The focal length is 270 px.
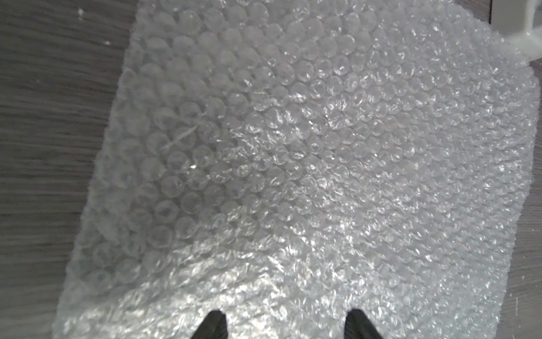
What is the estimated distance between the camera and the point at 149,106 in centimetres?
11.6

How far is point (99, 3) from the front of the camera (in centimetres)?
10.9

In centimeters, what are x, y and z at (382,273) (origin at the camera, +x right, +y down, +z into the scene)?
(6.9, 6.0, 16.6)

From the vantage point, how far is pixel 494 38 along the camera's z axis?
0.192 m

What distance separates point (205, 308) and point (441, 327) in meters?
0.170

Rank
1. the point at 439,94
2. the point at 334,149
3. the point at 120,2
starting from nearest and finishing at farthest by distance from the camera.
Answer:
the point at 120,2, the point at 334,149, the point at 439,94

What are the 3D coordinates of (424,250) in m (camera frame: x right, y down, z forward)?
(0.102, 0.050, 0.178)

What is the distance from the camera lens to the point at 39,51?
10.3cm

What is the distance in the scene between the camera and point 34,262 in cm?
10.4

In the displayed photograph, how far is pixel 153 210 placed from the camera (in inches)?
4.68

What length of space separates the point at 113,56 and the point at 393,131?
0.486 ft

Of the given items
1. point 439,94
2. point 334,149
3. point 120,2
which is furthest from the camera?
point 439,94

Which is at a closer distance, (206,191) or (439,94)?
(206,191)

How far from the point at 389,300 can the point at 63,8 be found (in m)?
0.212

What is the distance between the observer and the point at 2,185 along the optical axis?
0.100 metres

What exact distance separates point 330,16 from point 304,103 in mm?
45

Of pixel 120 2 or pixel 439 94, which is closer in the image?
pixel 120 2

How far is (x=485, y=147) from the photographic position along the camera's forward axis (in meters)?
0.200

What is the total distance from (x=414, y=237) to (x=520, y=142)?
0.429ft

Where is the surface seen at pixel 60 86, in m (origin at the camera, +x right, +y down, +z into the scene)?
(-0.079, -0.029, 0.105)

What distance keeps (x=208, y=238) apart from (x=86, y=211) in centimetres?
5.0

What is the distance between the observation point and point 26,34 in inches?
3.97
